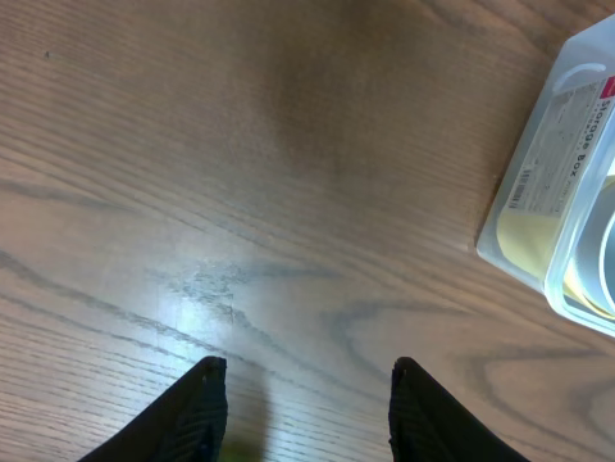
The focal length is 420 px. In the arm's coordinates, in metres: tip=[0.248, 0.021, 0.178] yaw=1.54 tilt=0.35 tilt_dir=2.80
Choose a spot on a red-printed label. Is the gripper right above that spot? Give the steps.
Red-printed label: pixel (613, 84)
Spot straight below the gripper: (267, 249)
Error right in the picture ≈ 0.167 m
Error up in the picture ≈ 0.096 m
Picture right, in the arm's axes = (cos(yaw), sin(yaw)) = (cos(1.54), sin(1.54)) = (0.031, 1.000)
Picture up, in the arm's axes = (-sin(yaw), cos(yaw)) = (-1.000, 0.031)
Move = error right × picture right + error up × picture up = 0.167 × (0.031, 1.000) + 0.096 × (-1.000, 0.031) = (-0.091, 0.170) m
New position = tip + move = (0.248, 0.021) + (-0.091, 0.170) = (0.157, 0.191) m
Distance to move = √((-0.091)² + 0.170²) = 0.193 m
Lined up (within 0.02 m)? 0.193 ≥ 0.02, so no
